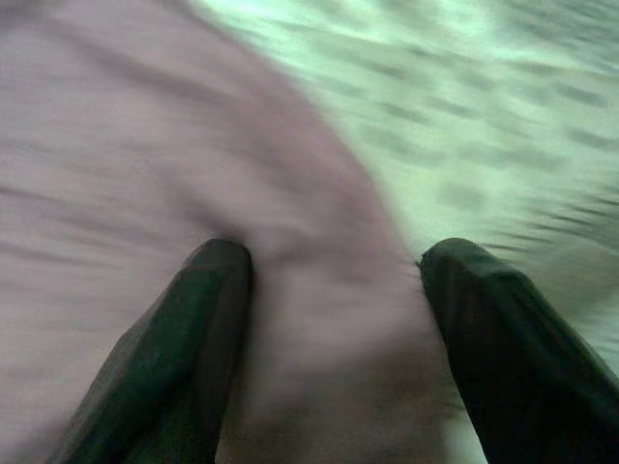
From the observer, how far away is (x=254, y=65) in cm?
11.3

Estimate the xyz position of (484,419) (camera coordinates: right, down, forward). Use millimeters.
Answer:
(33, 36, 74)

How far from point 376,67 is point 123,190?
8.3cm

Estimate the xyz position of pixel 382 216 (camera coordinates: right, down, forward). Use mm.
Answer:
(20, -3, 105)

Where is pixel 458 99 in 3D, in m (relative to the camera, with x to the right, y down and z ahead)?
(0.046, -0.040, 0.119)

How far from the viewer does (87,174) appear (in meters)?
0.099

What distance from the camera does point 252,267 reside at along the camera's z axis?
91 millimetres

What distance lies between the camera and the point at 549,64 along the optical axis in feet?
0.407

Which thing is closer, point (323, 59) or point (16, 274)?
point (16, 274)

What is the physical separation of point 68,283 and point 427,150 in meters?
0.098

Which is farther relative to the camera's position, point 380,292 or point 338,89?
point 338,89

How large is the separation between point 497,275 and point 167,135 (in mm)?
82

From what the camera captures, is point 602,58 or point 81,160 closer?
point 81,160

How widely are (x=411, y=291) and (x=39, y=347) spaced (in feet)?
0.283

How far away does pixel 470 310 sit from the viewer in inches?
3.07

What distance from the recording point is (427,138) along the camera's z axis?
0.369ft

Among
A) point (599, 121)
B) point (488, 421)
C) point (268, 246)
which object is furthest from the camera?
point (599, 121)

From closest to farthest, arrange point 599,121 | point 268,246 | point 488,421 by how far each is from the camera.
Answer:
point 488,421 → point 268,246 → point 599,121

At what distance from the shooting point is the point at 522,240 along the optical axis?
10.5cm

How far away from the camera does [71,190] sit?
0.098 meters

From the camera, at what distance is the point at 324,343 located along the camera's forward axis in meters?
0.089

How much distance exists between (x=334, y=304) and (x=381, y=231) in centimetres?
2.4
